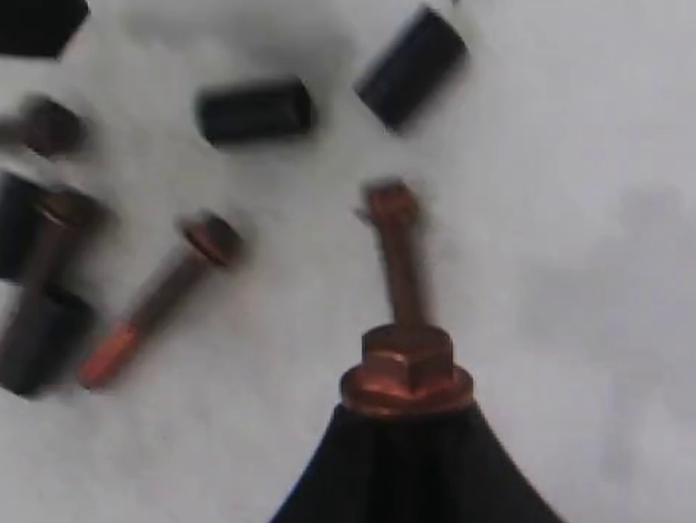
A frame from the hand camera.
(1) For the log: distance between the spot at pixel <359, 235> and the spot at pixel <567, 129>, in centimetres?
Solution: 8.3 centimetres.
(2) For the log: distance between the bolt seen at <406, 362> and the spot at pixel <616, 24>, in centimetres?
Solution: 18.6 centimetres.
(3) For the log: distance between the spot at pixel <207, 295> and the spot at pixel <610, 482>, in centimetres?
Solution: 16.1 centimetres.
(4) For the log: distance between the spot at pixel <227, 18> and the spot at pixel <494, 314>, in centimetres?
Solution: 16.4 centimetres.
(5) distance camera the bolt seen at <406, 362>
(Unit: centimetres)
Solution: 10.2 centimetres.
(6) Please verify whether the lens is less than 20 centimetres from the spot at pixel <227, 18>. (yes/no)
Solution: No.
